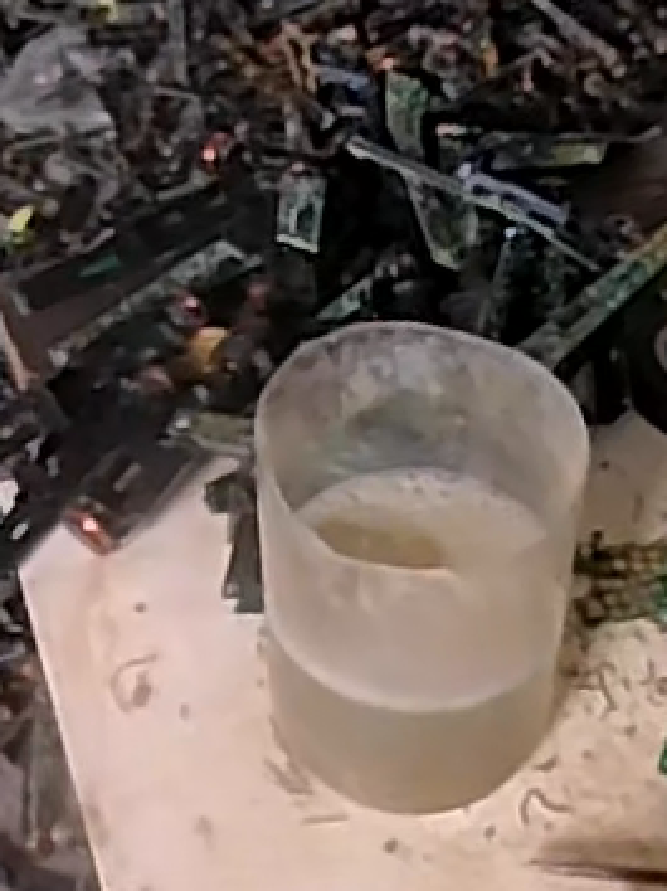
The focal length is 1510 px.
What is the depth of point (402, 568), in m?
0.329
